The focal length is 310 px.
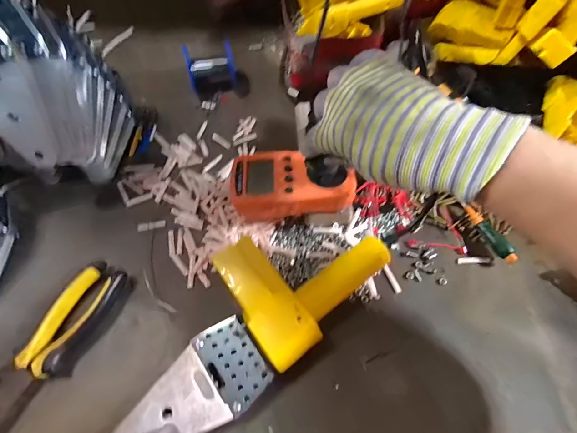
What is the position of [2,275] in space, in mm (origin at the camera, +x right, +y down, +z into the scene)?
(-291, 60, 314)

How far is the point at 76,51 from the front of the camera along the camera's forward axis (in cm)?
31.1

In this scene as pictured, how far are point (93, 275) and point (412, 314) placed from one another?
1.063 ft

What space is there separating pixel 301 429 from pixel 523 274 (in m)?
0.28

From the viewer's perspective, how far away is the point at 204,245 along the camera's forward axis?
0.34 metres

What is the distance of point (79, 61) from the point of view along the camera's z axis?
31.3 centimetres

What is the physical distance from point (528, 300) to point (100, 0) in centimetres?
87.3

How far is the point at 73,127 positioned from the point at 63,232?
12.1cm

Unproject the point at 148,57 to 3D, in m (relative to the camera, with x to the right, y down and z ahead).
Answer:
(-0.230, -0.261, 0.507)

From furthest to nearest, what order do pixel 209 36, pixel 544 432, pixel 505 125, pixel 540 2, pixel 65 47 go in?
1. pixel 209 36
2. pixel 540 2
3. pixel 65 47
4. pixel 544 432
5. pixel 505 125

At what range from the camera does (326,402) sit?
27.6 cm

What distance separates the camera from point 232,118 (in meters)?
0.45

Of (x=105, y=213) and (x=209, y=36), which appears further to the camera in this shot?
(x=209, y=36)

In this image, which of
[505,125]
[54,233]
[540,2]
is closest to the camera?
[505,125]

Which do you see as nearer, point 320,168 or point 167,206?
point 320,168

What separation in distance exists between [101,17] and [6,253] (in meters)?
0.56

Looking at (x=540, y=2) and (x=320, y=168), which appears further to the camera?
(x=540, y=2)

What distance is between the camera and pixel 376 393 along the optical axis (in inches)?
11.04

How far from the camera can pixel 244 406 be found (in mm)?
252

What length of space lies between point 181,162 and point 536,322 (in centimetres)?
43.7

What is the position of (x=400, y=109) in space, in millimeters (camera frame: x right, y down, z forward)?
(75, -71, 206)

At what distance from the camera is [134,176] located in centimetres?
38.9

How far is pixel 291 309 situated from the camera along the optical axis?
263 millimetres
